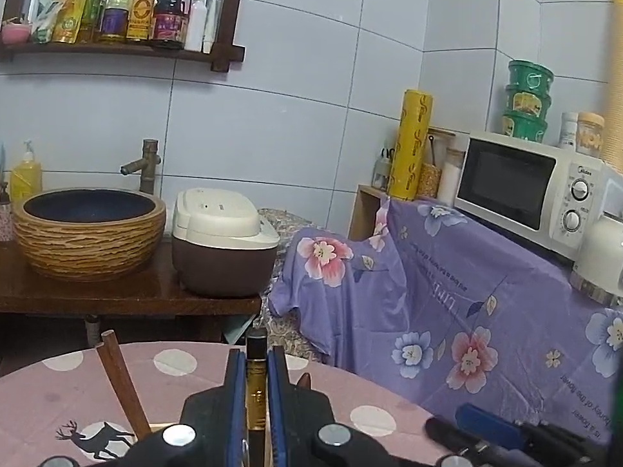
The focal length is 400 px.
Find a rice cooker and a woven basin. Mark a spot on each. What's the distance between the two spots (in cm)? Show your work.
Rice cooker: at (225, 246), depth ≈ 77.9 cm
Woven basin: at (75, 234), depth ≈ 73.7 cm
Difference in the image plane ≈ 30.5 cm
Depth difference = 77.9 − 73.7 = 4.2 cm
Distance = √(difference in the image plane² + depth difference²) = √(30.5² + 4.2²) = 30.8 cm
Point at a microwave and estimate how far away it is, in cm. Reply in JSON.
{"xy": [540, 194], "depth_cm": 77.1}
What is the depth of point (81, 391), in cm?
49.9
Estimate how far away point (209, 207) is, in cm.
83.0
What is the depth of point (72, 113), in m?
1.018
